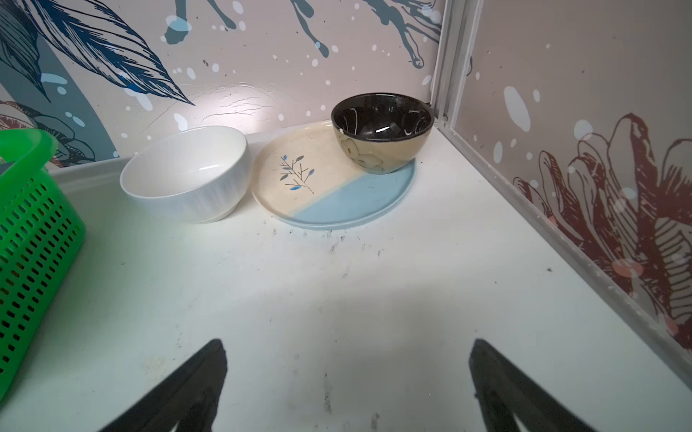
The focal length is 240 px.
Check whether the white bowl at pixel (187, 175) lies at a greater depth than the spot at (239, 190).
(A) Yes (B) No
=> (A) Yes
